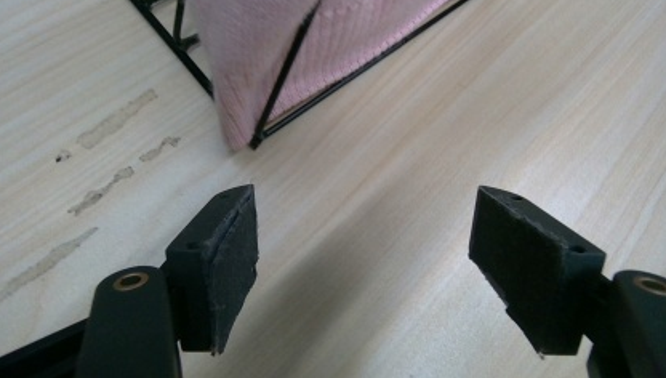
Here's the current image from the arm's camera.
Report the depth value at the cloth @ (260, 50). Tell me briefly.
From the viewpoint of this photo, the cloth @ (260, 50) is 10.0 cm away.
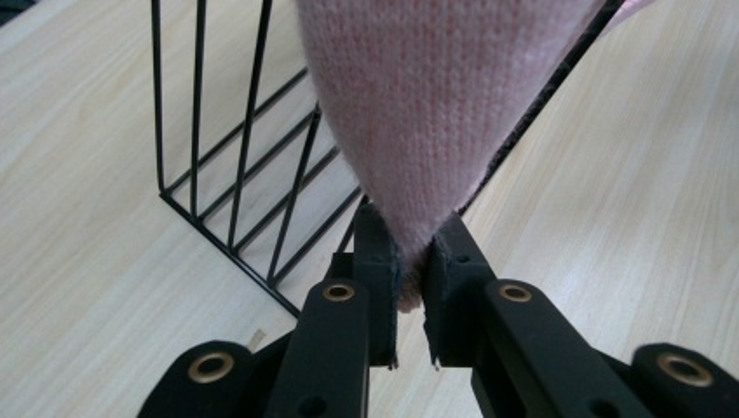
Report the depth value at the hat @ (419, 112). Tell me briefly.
From the viewpoint of this photo, the hat @ (419, 112) is 7.0 cm away.
